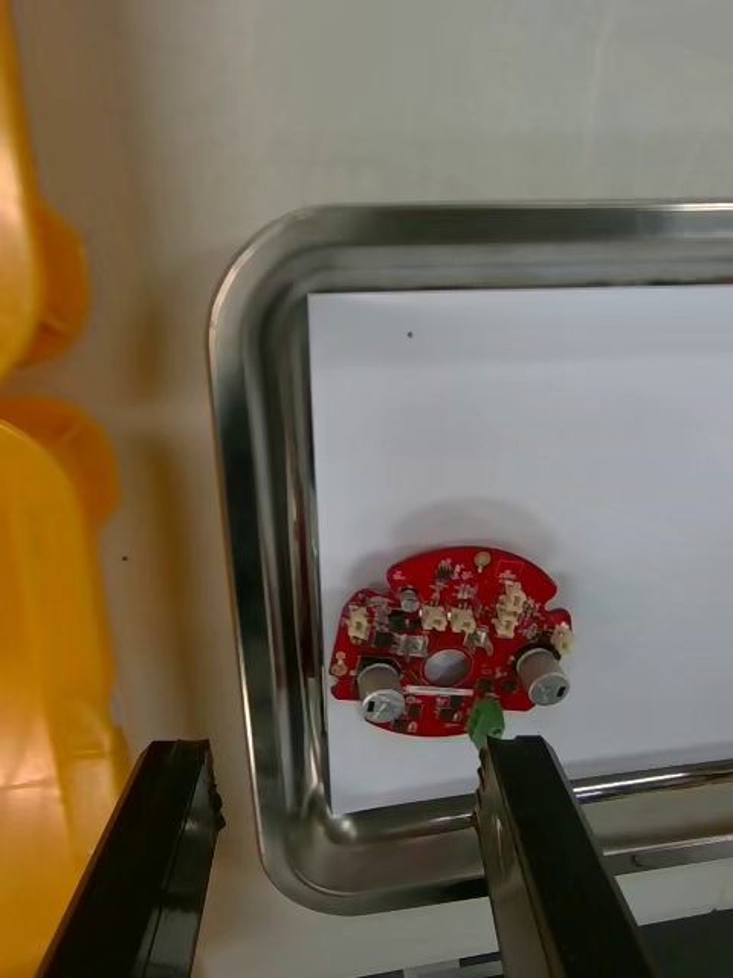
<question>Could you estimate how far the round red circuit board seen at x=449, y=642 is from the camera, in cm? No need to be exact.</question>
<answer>About 23 centimetres.</answer>
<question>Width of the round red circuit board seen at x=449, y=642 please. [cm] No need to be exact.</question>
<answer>About 9 centimetres across.</answer>
